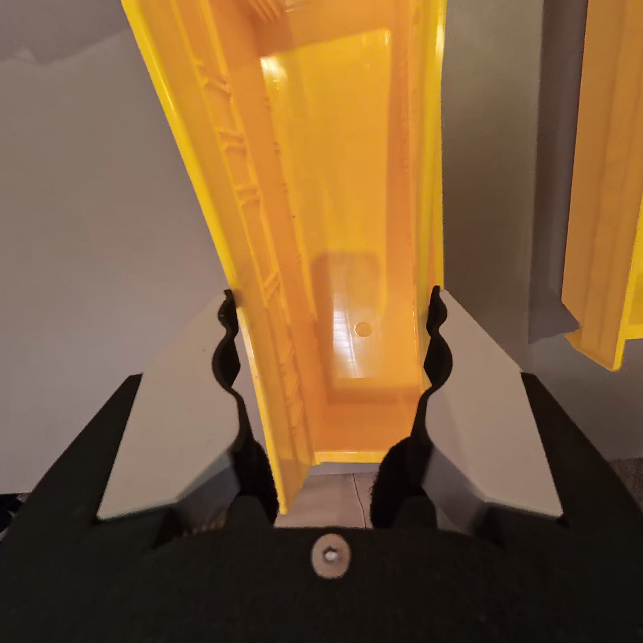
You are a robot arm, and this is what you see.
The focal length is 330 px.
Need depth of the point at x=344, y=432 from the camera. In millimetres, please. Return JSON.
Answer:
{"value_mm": 265}
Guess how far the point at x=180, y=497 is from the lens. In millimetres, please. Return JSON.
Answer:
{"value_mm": 62}
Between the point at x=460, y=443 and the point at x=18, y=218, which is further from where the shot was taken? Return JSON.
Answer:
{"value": "point at x=18, y=218"}
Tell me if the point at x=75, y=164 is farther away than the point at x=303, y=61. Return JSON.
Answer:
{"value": true}
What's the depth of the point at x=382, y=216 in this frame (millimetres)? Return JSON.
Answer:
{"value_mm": 226}
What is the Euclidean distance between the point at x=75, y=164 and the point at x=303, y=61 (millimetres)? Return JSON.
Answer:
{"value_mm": 240}
